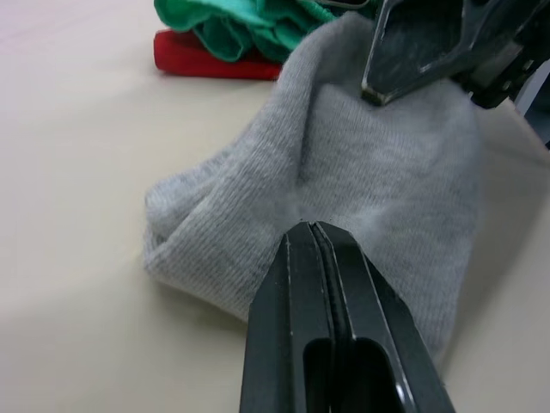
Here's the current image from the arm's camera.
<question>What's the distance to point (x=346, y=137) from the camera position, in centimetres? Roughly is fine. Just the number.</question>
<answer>12</answer>
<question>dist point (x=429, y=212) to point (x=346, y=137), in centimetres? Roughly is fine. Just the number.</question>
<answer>4</answer>
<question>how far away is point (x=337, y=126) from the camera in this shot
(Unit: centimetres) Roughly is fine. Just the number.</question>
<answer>12</answer>
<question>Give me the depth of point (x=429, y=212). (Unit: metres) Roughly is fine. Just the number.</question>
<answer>0.10</answer>
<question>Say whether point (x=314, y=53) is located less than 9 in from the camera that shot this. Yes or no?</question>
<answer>Yes.</answer>
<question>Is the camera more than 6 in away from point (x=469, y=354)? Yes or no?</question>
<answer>No.</answer>
